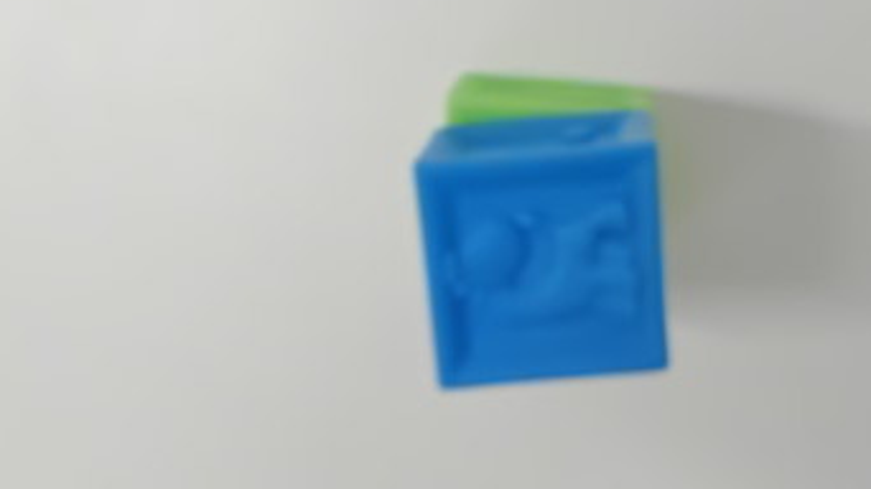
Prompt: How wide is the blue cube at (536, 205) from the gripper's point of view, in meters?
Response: 0.052 m or so.

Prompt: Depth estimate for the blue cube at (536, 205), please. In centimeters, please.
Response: Somewhere near 28.5 cm.

